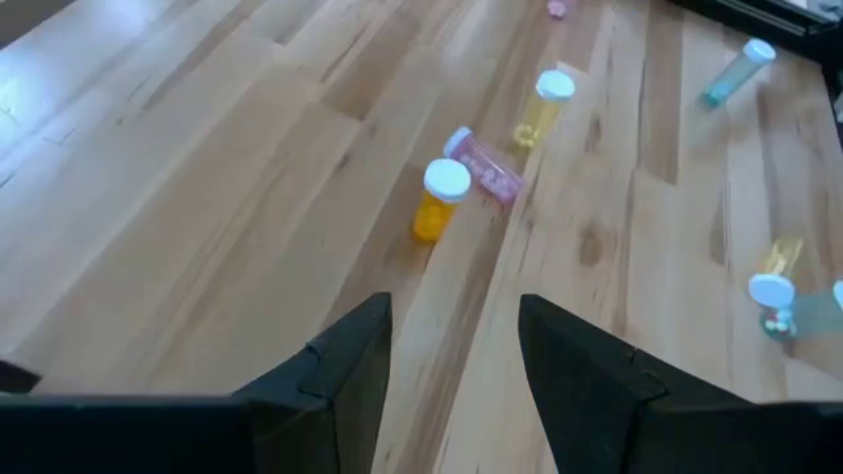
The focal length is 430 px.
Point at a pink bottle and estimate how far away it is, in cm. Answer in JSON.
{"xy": [466, 150], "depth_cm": 32.6}
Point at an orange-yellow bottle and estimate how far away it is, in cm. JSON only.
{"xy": [445, 173], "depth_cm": 25.1}
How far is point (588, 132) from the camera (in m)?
0.388
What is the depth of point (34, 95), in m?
0.290
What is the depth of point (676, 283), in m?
0.325
